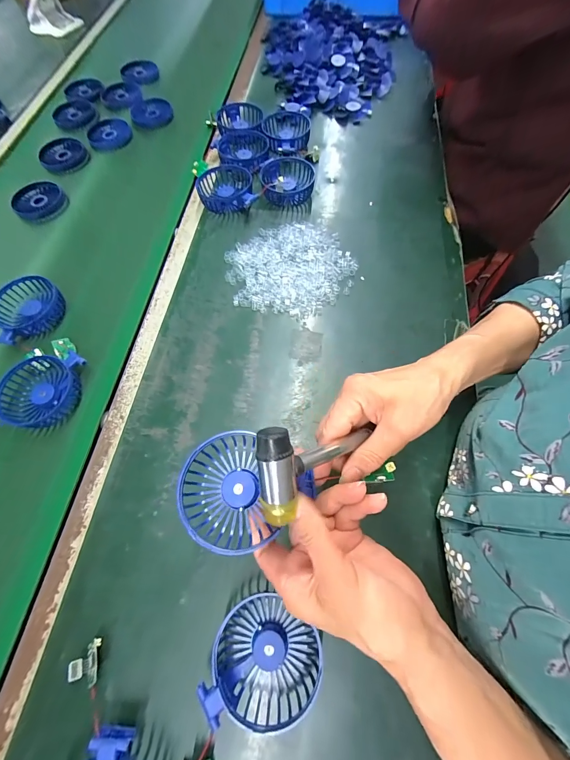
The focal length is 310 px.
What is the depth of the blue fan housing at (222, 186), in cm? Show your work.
Endpoints: (195, 188), (252, 188)
Physical span ≈ 9.4 cm
Span in pixels = 252 − 195 = 57 px
Depth = focal length × physical span / span in pixels = 310 × 9.4 / 57 = 51.1 cm
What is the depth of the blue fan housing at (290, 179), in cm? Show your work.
Endpoints: (260, 182), (314, 182)
Physical span ≈ 9.1 cm
Span in pixels = 314 − 260 = 54 px
Depth = focal length × physical span / span in pixels = 310 × 9.1 / 54 = 52.2 cm
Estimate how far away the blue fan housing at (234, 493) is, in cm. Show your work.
Endpoints: (231, 430), (231, 556)
Physical span ≈ 10.2 cm
Span in pixels = 556 − 430 = 126 px
Depth = focal length × physical span / span in pixels = 310 × 10.2 / 126 = 25.1 cm
